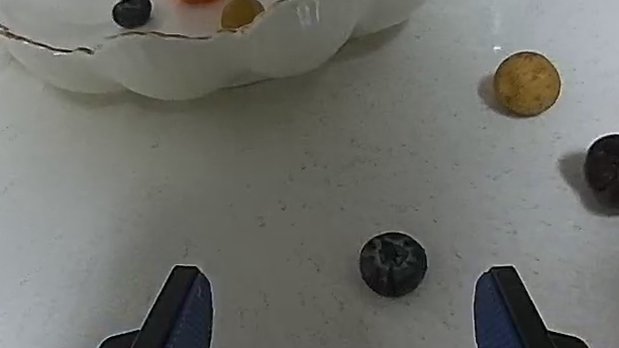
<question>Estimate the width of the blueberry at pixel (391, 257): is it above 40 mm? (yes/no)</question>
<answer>no</answer>
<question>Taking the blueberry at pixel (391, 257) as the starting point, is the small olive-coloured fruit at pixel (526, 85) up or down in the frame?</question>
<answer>up</answer>
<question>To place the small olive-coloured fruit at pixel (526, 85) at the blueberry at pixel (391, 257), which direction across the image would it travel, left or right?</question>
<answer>left</answer>
